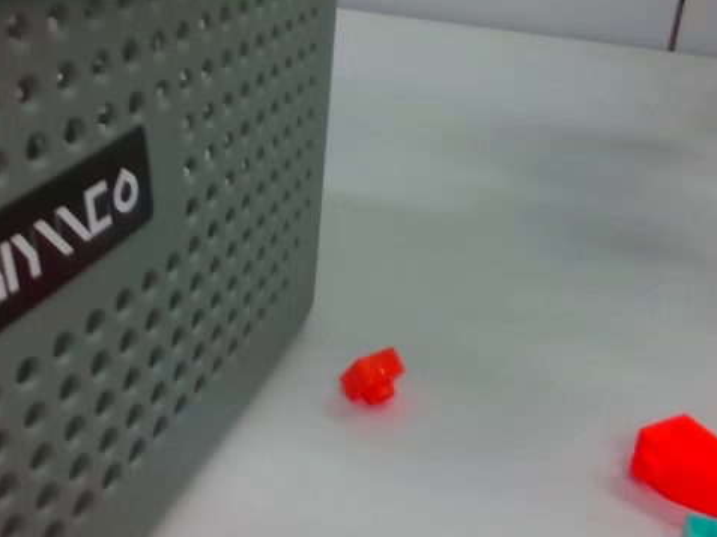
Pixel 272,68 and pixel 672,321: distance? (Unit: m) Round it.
0.21 m
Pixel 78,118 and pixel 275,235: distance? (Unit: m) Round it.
0.11 m
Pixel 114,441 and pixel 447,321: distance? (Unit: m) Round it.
0.18 m
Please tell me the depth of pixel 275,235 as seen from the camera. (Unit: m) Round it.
0.28 m
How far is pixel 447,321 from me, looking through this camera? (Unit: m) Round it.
0.36 m
